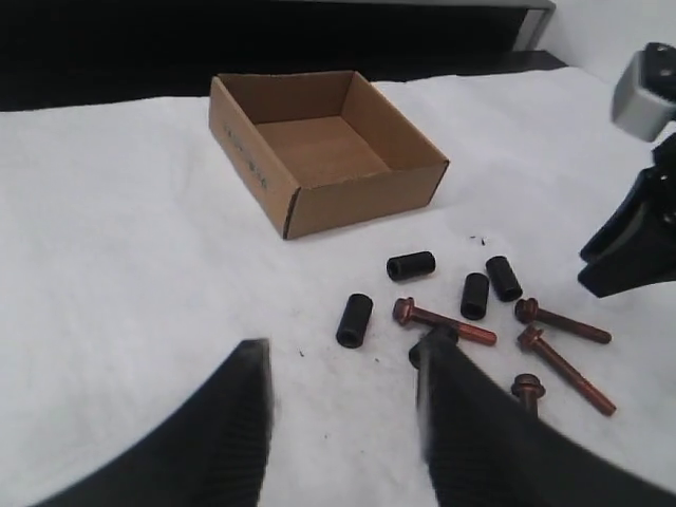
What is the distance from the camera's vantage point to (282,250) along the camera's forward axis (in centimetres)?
35.2

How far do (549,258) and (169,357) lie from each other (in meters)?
0.306

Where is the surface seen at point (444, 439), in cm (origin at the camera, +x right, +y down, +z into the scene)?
(2.1, 3.8, 9.7)

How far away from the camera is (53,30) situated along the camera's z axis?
46.2cm

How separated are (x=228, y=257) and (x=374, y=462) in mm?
151

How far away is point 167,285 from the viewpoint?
1.013 ft

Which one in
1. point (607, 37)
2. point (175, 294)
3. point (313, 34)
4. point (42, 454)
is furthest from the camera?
point (607, 37)

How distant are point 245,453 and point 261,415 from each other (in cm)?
1.3

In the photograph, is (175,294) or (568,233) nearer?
(175,294)

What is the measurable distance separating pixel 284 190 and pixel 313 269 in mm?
57

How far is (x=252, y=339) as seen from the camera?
30.0 cm

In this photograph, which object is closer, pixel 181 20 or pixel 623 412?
pixel 623 412

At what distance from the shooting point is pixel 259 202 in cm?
37.2

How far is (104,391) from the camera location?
0.848 feet

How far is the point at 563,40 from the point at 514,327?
0.594 meters

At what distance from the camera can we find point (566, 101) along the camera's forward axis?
24.84 inches

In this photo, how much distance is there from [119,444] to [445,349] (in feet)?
0.654

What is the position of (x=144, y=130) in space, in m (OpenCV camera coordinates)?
(-0.141, -0.080, 0.394)

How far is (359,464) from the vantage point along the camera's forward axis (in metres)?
0.270

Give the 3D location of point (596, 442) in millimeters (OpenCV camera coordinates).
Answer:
(162, 126, 318)

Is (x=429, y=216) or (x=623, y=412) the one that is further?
(x=429, y=216)

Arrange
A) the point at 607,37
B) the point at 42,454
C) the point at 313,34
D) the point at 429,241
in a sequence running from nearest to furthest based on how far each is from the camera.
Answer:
the point at 42,454
the point at 429,241
the point at 313,34
the point at 607,37

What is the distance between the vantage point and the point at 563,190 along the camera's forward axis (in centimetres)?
49.7
